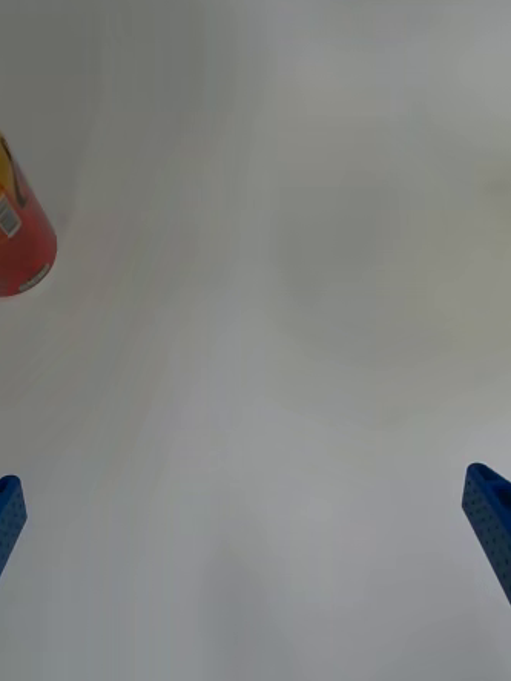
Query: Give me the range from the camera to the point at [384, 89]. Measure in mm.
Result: ~450 mm
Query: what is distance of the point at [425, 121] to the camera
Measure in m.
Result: ~0.447 m
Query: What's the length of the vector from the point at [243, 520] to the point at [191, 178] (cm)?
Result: ~22.5 cm
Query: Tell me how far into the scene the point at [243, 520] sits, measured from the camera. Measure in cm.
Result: ~35.4 cm
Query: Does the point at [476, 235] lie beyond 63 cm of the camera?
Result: No
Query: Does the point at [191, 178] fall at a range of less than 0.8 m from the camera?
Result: Yes
